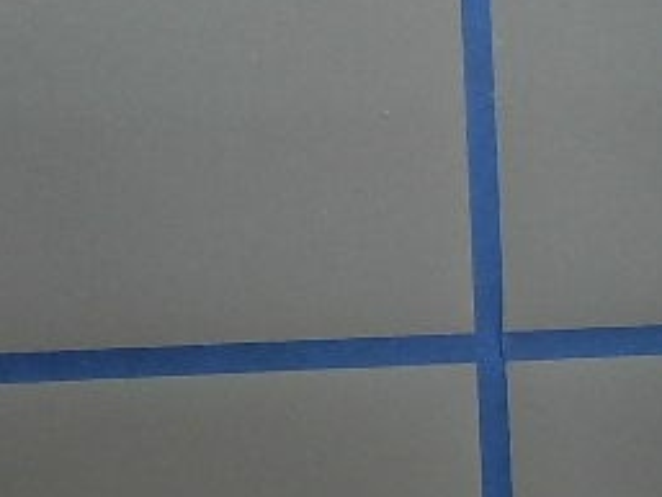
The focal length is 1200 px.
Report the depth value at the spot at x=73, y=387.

roughly 411 mm

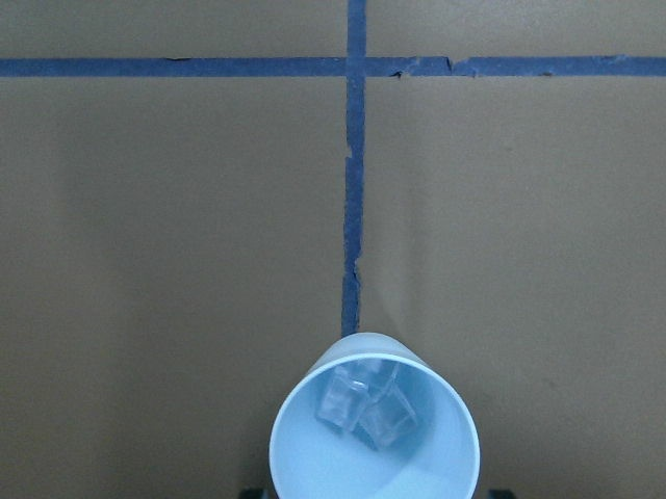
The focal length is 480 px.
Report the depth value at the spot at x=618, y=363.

roughly 251 mm

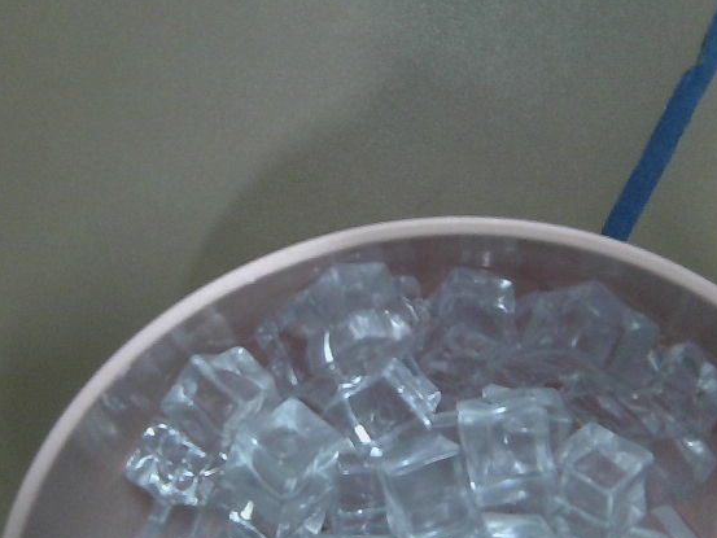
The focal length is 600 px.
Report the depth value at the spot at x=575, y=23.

roughly 210 mm

